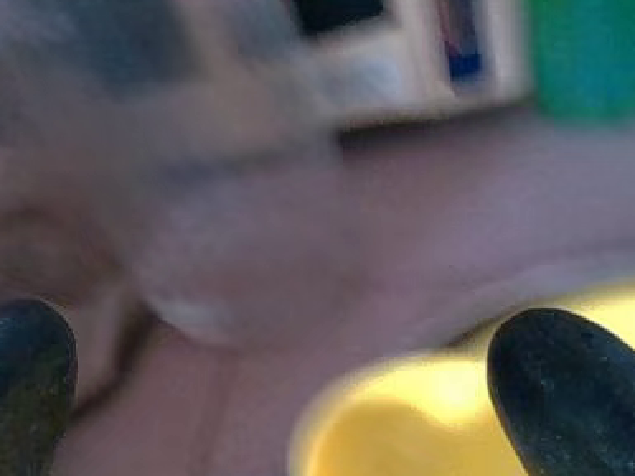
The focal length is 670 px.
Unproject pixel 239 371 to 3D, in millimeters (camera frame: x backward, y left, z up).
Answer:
(-253, 31, -52)

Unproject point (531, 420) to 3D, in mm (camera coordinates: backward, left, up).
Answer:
(-89, -28, -24)

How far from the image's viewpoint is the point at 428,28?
28.3 cm

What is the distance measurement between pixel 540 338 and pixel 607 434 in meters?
0.020

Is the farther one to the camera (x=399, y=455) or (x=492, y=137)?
(x=492, y=137)

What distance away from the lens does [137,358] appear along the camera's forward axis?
0.273m

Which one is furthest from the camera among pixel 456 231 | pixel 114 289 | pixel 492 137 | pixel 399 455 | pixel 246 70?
pixel 492 137

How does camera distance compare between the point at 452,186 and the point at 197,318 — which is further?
the point at 452,186

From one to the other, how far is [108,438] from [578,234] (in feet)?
0.635

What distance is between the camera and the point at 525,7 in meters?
0.279

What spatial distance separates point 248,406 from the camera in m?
0.238

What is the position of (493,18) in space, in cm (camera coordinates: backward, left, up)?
(-28.0, -6.9, 8.7)

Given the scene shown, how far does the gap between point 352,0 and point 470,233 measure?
106 millimetres

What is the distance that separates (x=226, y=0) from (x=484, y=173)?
143 mm

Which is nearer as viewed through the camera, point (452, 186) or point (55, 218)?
point (55, 218)

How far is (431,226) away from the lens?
28.3cm

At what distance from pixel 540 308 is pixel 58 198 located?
0.171 meters

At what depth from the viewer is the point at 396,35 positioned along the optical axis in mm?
286

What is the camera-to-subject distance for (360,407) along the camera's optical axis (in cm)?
14.7

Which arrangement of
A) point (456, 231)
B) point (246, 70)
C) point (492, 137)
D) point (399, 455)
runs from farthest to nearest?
point (492, 137) → point (456, 231) → point (246, 70) → point (399, 455)

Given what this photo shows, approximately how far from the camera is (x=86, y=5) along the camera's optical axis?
7.19 inches

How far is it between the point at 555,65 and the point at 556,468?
0.239 meters

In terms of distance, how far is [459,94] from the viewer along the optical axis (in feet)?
0.991
